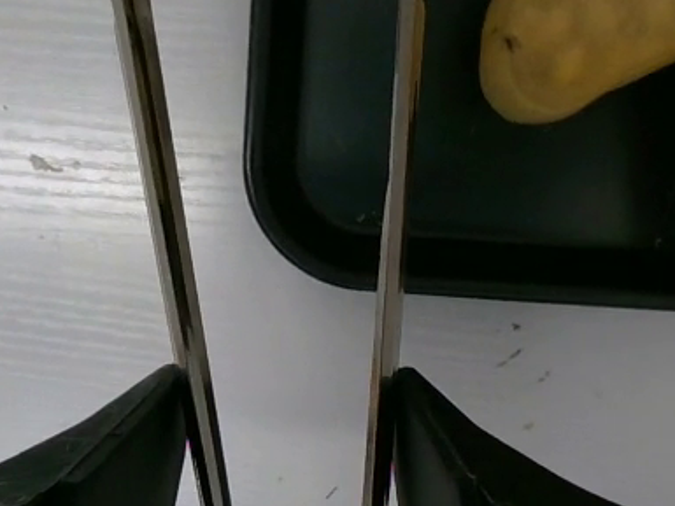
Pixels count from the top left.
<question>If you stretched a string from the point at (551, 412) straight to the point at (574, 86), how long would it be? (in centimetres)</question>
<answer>11.8 centimeters</answer>
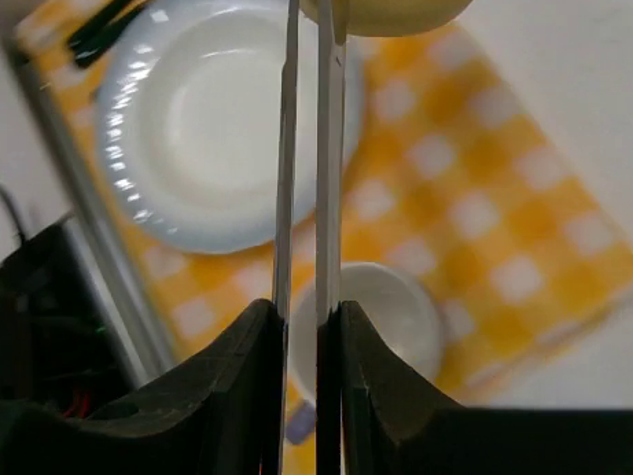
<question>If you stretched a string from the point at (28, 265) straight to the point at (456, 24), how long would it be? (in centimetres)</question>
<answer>38.9 centimeters</answer>
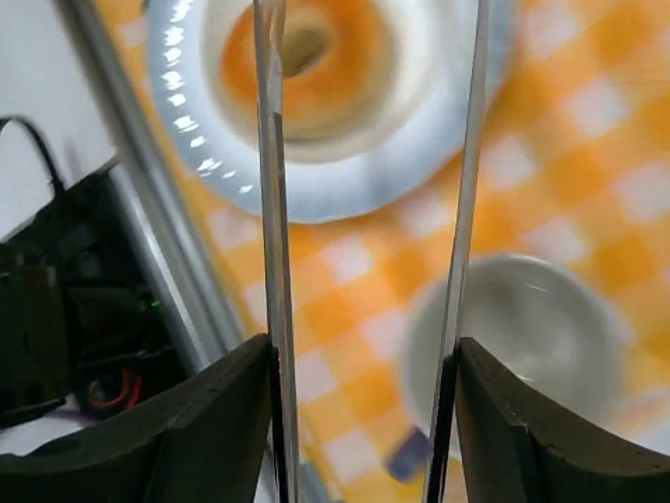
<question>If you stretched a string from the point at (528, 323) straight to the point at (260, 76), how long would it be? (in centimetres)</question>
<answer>20.0 centimeters</answer>
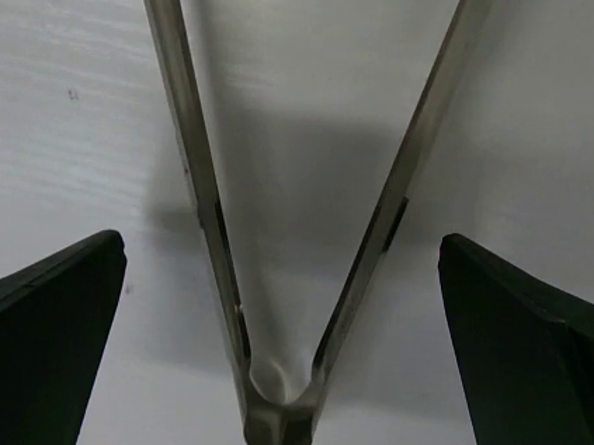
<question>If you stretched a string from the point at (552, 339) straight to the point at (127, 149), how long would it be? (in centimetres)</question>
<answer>11.8 centimeters</answer>
